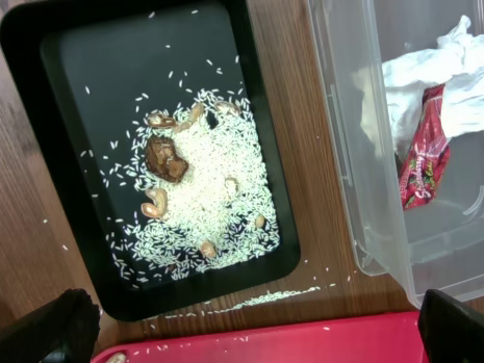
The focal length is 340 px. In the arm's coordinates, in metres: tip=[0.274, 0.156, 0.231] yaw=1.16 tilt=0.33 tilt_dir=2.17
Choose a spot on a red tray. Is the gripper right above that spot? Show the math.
Red tray: pixel (365, 344)
Where the gripper would land: (213, 177)
Offset right in the image ≈ 0.180 m
Offset up in the image ≈ -0.205 m
Image right, in the arm's axes = (cos(yaw), sin(yaw)) = (cos(1.16), sin(1.16)) = (0.399, 0.917)
Image up, in the arm's axes = (-sin(yaw), cos(yaw)) = (-0.917, 0.399)
Move = offset right * image right + offset up * image up = 0.180 * (0.399, 0.917) + (-0.205) * (-0.917, 0.399) = (0.260, 0.083) m
Target = tip + move = (0.274, 0.156) + (0.260, 0.083) = (0.534, 0.239) m
Length of the move = sqrt(0.260^2 + 0.083^2) = 0.273 m
Lined up (within 0.02 m)? 0.273 >= 0.02, so no
